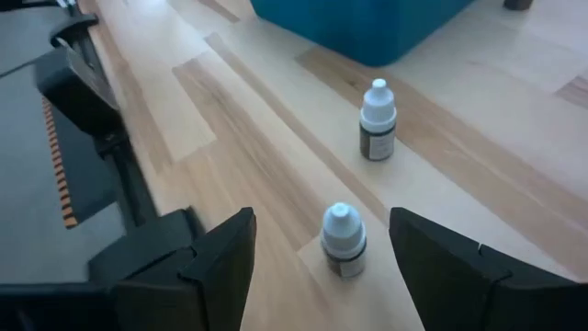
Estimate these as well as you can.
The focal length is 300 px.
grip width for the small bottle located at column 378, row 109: 1.7 centimetres
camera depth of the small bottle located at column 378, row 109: 14.5 centimetres
